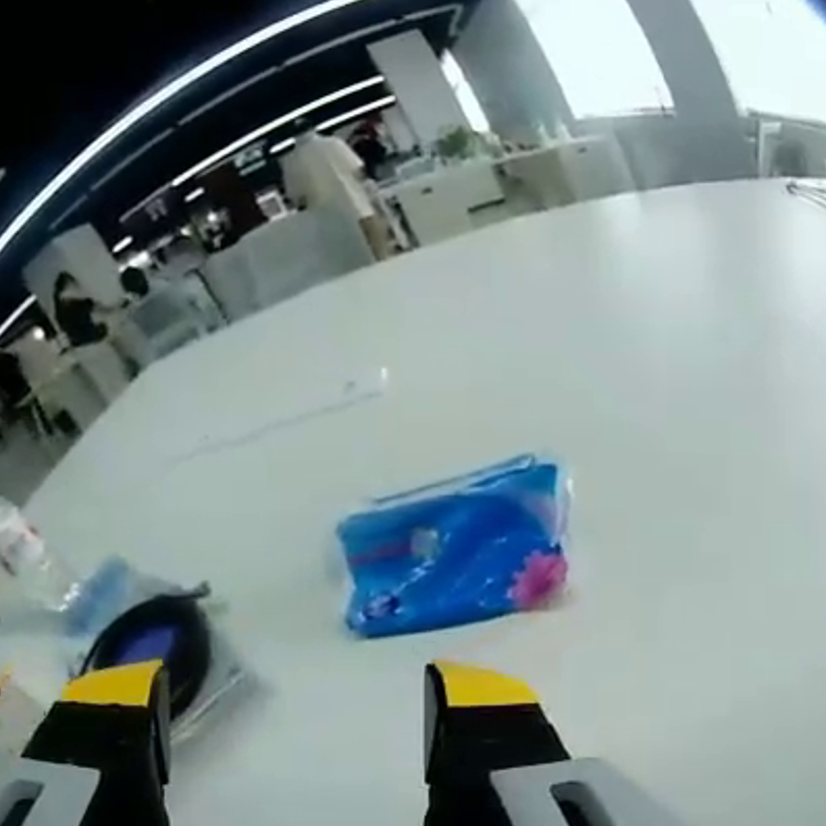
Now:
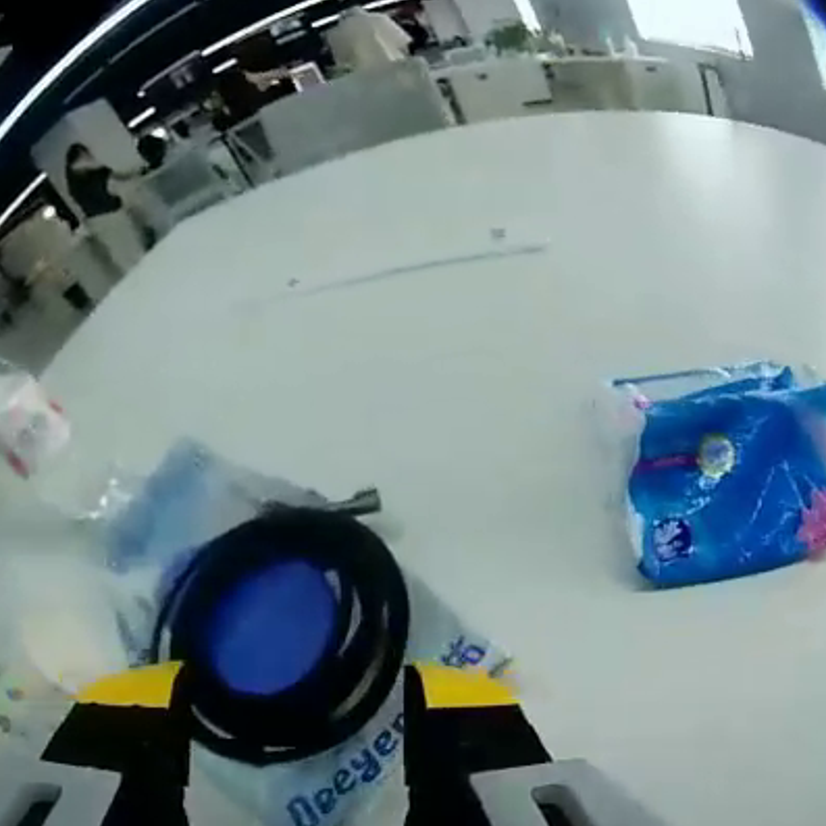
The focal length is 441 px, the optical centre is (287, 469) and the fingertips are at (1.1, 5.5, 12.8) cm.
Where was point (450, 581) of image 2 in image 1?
[243, 639]
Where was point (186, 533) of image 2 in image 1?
[109, 615]
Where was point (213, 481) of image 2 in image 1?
[127, 582]
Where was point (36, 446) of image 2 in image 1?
[19, 556]
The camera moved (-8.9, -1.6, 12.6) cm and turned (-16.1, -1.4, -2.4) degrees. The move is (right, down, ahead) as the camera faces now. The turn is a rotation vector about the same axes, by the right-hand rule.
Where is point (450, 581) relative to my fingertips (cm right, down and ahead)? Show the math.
Match in image 1: (243, 639)
Lens distortion: too large to triangulate
Estimated depth ≈ 16.5 cm
Right of the camera ≈ 6.6 cm
Down from the camera ≈ 4.5 cm
Offset = (right, down, depth) - fingertips = (6.6, 4.5, 16.5) - (1.1, 5.5, 12.8) = (5.5, -1.0, 3.7) cm
Would closing now pinch that exact spot? no
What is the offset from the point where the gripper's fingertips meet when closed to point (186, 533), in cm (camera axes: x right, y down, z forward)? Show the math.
Match in image 1: (109, 615)
Lens distortion: too large to triangulate
Estimated depth ≈ 23.5 cm
Right of the camera = (x - centre x) × depth / focal length = (186 - 287) × 23.5 / 441 = -5.4 cm
Down from the camera = (y - centre y) × depth / focal length = (533 - 469) × 23.5 / 441 = 3.4 cm
Offset = (right, down, depth) - fingertips = (-5.4, 3.4, 23.5) - (1.1, 5.5, 12.8) = (-6.5, -2.1, 10.7) cm
Would closing now pinch that exact spot? no
